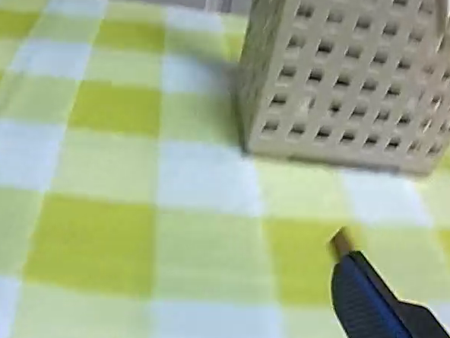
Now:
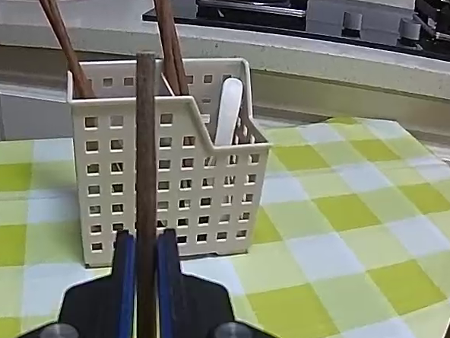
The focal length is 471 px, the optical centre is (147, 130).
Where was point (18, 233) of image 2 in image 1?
[150, 98]
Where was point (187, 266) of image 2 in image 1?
[365, 178]
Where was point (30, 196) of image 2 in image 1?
[163, 61]
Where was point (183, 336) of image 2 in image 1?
on the gripper
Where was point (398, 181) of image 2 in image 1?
out of view
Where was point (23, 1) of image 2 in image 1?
out of view
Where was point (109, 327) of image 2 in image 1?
on the gripper
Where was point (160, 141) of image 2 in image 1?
out of view
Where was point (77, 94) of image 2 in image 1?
out of view
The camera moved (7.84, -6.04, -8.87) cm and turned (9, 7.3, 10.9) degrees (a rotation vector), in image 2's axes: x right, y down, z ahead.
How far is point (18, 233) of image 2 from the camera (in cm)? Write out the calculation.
In image 1: (150, 98)
Lens distortion: too large to triangulate
Estimated depth ≈ 40.6 cm
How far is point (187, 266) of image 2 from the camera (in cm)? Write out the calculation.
In image 1: (365, 178)
Lens distortion: too large to triangulate
Estimated depth ≈ 37.6 cm
